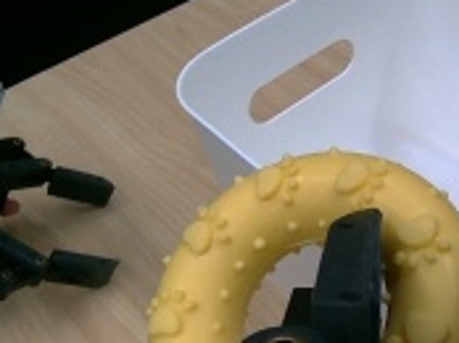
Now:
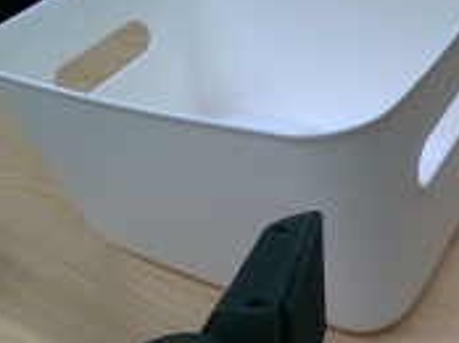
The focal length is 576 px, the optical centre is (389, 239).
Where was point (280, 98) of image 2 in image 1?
out of view
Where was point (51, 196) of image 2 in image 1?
[207, 185]
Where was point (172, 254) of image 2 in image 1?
hidden
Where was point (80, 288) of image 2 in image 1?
hidden
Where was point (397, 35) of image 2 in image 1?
out of view
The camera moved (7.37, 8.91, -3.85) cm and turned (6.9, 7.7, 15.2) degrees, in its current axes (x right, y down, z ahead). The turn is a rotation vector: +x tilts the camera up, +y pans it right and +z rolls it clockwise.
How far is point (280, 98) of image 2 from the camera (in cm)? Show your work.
In image 1: out of view, so can't triangulate
Depth ≈ 45.5 cm
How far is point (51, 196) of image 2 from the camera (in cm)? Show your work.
In image 1: (207, 185)
Lens distortion: small
Corrected for the turn = (207, 185) rotated by (-6.9, -7.7, -15.2) degrees = (119, 316)
Disparity in y = 316 − 196 = 120 px
Pixels from centre = 316 − 239 = 77 px
Depth = (focal length × move down − pixels from centre × move ahead) ÷ disparity = (576 × 8.91 − 77 × (-3.85)) ÷ 120 = (5132.16 − (-296.45)) ÷ 120 = 5428.61 ÷ 120 = 45.2 cm
